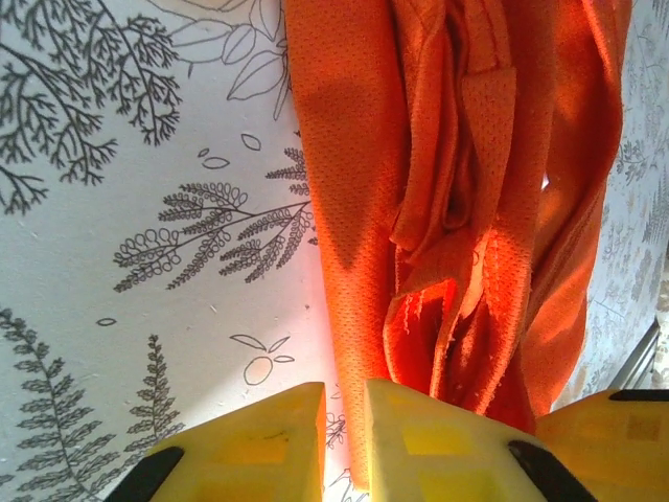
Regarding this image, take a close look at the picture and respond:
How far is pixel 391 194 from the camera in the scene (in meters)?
0.10

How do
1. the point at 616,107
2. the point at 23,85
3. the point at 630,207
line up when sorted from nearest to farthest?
the point at 23,85 → the point at 616,107 → the point at 630,207

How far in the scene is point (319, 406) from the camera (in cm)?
8.1

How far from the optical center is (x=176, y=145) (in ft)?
0.27

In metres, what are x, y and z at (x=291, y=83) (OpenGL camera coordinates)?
(-0.011, 0.041, -0.099)

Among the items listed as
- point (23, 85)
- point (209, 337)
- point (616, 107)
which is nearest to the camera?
point (23, 85)

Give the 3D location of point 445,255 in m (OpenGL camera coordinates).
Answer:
(0.028, -0.001, -0.105)

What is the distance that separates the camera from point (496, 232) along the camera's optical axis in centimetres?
11.1

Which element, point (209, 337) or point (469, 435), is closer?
point (469, 435)

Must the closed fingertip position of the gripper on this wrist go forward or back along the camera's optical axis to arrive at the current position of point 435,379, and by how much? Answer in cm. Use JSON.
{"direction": "forward", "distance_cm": 2.1}

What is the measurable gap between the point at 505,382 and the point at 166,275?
0.10 metres

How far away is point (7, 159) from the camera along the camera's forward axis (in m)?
0.07

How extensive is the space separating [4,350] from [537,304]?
154 millimetres

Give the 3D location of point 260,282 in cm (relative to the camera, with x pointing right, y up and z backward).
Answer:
(-2.0, -0.8, -10.3)

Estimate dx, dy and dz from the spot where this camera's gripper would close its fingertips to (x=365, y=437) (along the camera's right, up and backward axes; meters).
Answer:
(0.007, -0.023, -0.031)

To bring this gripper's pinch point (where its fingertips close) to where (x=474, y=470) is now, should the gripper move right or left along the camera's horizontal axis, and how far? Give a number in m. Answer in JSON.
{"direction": "right", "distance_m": 0.018}

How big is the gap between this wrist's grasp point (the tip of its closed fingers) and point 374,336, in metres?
0.02

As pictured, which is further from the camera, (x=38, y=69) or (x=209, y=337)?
(x=209, y=337)

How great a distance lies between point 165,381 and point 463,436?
6.4 cm

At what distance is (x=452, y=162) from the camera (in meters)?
0.10

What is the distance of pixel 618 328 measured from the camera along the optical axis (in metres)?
0.40

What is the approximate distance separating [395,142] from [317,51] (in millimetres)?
29

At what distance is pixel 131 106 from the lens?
0.250 feet

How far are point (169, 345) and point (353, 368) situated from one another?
5.0cm

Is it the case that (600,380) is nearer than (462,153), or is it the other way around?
(462,153)

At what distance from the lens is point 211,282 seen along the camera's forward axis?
3.70 inches

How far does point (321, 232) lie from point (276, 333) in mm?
30
